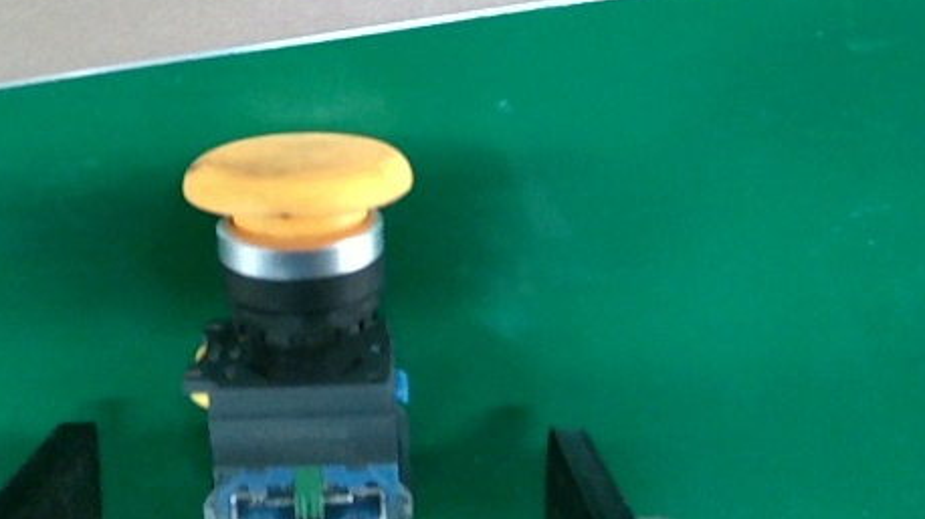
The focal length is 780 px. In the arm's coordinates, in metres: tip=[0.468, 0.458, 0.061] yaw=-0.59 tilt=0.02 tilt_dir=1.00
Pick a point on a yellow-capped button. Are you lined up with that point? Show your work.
Yellow-capped button: at (299, 346)
Where the gripper would land: (331, 451)
Error right in the image ≈ -0.004 m
Error up in the image ≈ 0.032 m
Image right, in the arm's axes = (cos(yaw), sin(yaw)) = (cos(-0.59), sin(-0.59)) = (0.831, -0.556)
Image up, in the arm's axes = (-sin(yaw), cos(yaw)) = (0.556, 0.831)
Move = error right * image right + error up * image up = -0.004 * (0.831, -0.556) + 0.032 * (0.556, 0.831) = (0.014, 0.029) m
Target = tip + move = (0.468, 0.458) + (0.014, 0.029) = (0.482, 0.487) m
Distance to move = sqrt(0.014^2 + 0.029^2) = 0.032 m
Lined up (within 0.02 m)? 0.032 >= 0.02, so no
